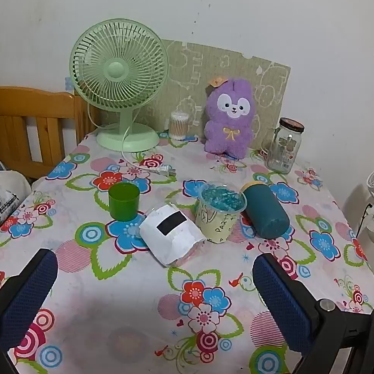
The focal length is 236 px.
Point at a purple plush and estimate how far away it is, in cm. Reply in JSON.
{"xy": [229, 116], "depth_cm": 58.0}
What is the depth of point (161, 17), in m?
0.55
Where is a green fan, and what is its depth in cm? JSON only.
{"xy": [119, 81], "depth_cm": 46.0}
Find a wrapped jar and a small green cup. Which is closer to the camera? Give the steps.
Wrapped jar: at (173, 234), depth ≈ 29.7 cm
Small green cup: at (123, 201), depth ≈ 36.6 cm
Depths: 29.7 < 36.6
Answer: wrapped jar
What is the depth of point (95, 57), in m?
0.44
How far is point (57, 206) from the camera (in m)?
0.40
